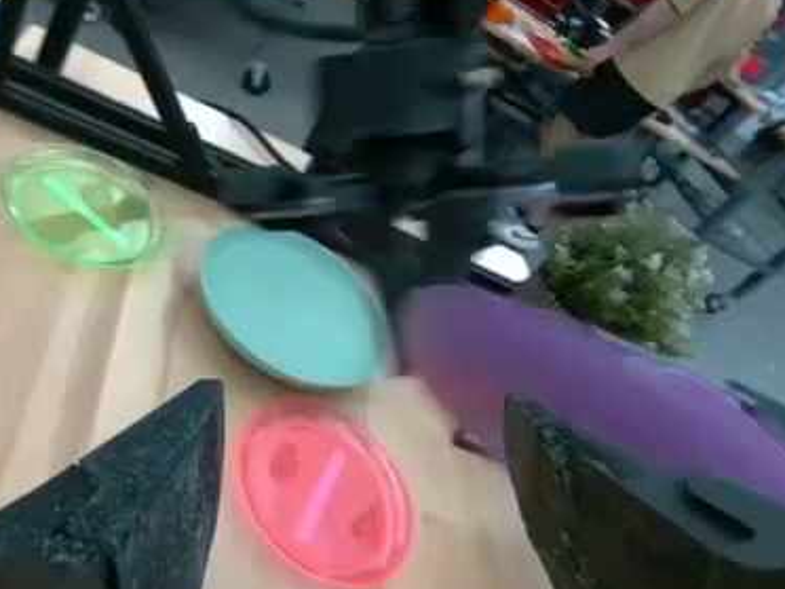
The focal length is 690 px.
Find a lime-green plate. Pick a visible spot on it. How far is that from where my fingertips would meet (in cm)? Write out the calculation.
Where the fingertips would meet: pixel (358, 403), depth ≈ 10.9 cm
Lime-green plate: pixel (77, 197), depth ≈ 62.0 cm
Forward = object depth − fingertip depth = 62.0 − 10.9 = 51.1 cm
Right of the fingertips ≈ -20.5 cm
Down from the fingertips ≈ -9.9 cm
Distance = √(forward² + right² + down²) = √(51.1² + (-20.5)² + (-9.9)²) = 55.9 cm
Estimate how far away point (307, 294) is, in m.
0.675
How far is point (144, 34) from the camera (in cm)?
63.6
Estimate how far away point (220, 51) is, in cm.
293.4
